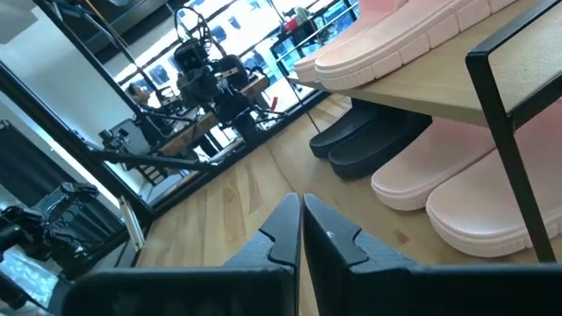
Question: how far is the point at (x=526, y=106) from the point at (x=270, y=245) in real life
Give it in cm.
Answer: 14.2

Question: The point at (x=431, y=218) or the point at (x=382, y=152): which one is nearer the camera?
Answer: point at (x=431, y=218)

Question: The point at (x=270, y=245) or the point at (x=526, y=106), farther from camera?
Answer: point at (x=526, y=106)

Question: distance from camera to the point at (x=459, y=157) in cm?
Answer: 29.2

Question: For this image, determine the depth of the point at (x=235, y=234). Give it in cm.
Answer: 48.0

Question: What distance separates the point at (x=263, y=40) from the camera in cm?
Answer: 387.5

